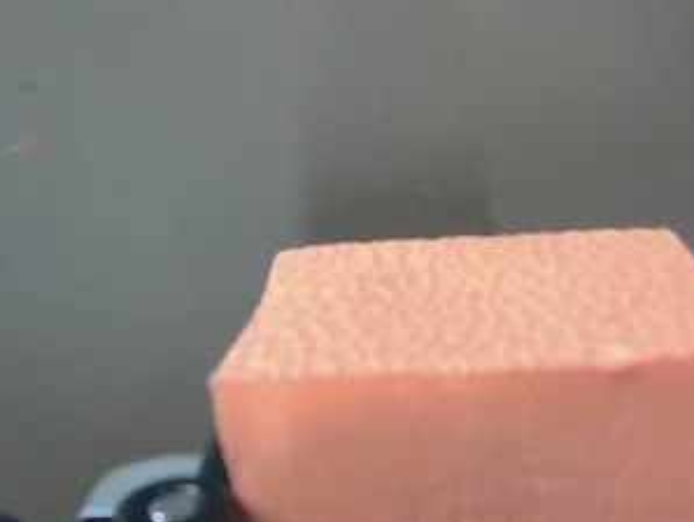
Tell me if the orange block @ (508, 469) is beyond 2 in from the camera. Yep
From the camera, how far is the surface at (606, 157)? The camera sees the surface at (606, 157) at a depth of 7.3 in.
Distance of the surface at (606, 157) relative to the orange block @ (508, 469)? The 3D distance between the orange block @ (508, 469) and the surface at (606, 157) comes to 3.4 in.
What distance is the surface at (54, 52) from the camera at? From where the picture was taken, the surface at (54, 52) is about 7.5 in away.
Looking at this photo, what's the depth of the surface at (208, 332)? From where the picture was taken, the surface at (208, 332) is about 7.8 in away.
Depth reading at the surface at (592, 196)? The estimated depth of the surface at (592, 196) from the camera is 7.4 in.
Is the surface at (331, 404) in excess of 10 in from the lens? Nope
